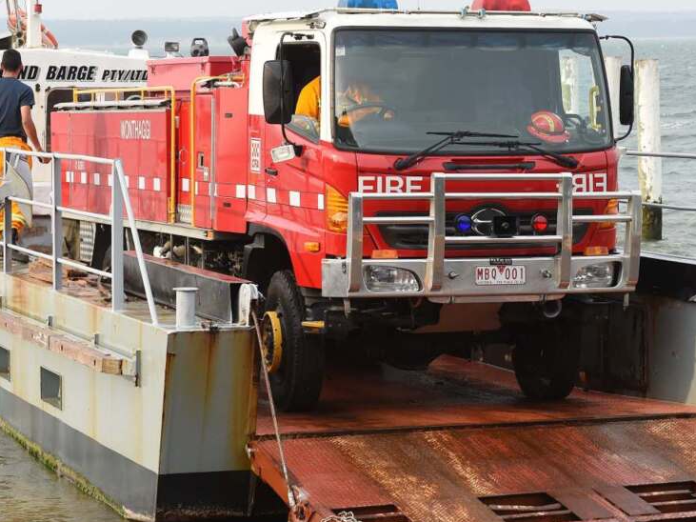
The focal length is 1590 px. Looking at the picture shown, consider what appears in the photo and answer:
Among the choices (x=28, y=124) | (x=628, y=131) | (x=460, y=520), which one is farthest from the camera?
(x=28, y=124)

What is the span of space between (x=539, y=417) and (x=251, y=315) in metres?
2.07

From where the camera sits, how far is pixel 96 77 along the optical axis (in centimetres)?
1785

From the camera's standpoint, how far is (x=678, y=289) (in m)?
10.6

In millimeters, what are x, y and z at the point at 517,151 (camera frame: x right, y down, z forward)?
(1007, -648, 9421)

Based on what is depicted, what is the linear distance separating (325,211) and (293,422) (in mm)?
1329

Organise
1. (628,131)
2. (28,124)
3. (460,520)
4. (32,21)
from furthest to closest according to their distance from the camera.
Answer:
(32,21) > (28,124) > (628,131) > (460,520)

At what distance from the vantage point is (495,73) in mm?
9600

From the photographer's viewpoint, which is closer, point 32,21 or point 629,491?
point 629,491

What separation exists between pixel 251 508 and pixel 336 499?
3.58 ft

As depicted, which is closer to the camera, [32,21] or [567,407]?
[567,407]

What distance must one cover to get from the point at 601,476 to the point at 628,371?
2191 mm

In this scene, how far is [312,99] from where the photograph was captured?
9.50 m

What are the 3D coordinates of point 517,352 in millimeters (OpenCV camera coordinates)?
(1148, 622, 10724)

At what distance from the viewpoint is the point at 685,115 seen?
64.4 meters

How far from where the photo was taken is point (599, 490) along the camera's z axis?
881 centimetres

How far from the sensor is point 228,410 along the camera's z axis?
29.7ft

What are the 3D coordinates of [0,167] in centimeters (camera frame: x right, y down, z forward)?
(-286, -77, 1308)

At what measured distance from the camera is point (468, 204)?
30.3 feet

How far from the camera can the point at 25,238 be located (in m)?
14.3

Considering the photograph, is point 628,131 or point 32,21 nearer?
point 628,131

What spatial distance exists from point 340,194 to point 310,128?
1.74 feet

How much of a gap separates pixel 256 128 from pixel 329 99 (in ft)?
3.48
